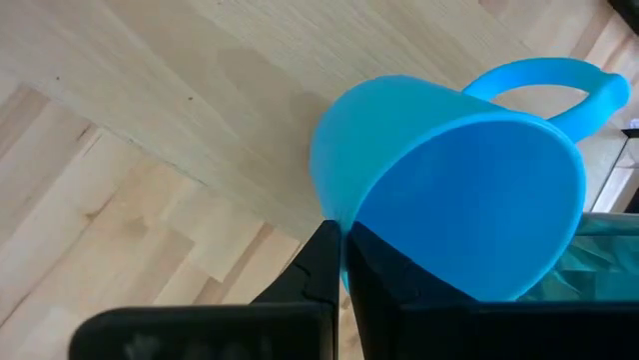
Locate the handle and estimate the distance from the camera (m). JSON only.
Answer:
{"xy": [559, 74], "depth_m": 0.138}

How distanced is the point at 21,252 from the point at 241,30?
289 mm

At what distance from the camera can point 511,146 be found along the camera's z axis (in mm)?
129

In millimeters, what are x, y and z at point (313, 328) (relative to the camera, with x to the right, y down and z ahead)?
(-1, 16, 35)

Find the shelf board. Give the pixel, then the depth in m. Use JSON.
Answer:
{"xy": [201, 120], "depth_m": 0.177}

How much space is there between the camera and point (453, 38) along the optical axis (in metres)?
0.21

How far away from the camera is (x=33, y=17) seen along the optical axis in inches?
6.14

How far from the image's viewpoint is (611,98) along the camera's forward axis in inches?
4.87

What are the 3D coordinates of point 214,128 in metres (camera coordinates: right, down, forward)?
(-0.057, -0.028, 0.179)

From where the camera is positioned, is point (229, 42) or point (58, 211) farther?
point (58, 211)

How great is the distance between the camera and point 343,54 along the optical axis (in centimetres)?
19.5

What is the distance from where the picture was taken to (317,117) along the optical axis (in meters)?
0.19

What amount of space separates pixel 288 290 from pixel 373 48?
17.6 centimetres

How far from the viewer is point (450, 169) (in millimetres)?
153

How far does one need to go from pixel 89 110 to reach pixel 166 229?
175 millimetres

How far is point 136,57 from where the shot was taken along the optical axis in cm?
16.8

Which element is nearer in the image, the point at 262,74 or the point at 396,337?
the point at 396,337

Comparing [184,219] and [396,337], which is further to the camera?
[184,219]

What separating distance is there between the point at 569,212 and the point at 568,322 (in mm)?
106
